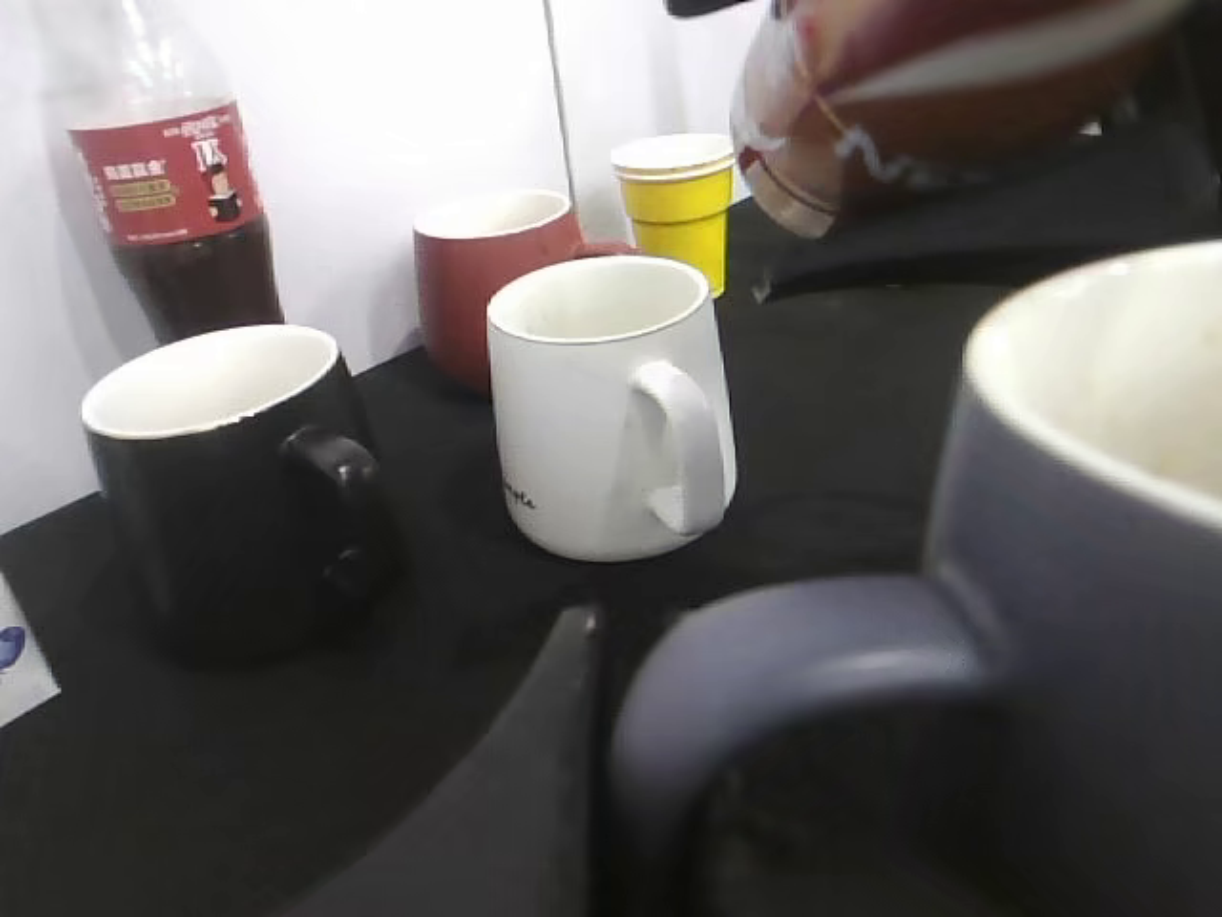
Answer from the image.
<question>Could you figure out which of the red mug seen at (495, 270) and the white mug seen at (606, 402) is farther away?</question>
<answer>I think the red mug.</answer>
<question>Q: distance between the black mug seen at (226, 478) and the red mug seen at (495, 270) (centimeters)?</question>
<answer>Around 18.8cm, point to point.</answer>
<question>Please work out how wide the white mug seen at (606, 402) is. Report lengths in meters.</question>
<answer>roughly 0.084m</answer>
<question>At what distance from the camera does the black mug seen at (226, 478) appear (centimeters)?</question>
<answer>About 28.4cm.</answer>
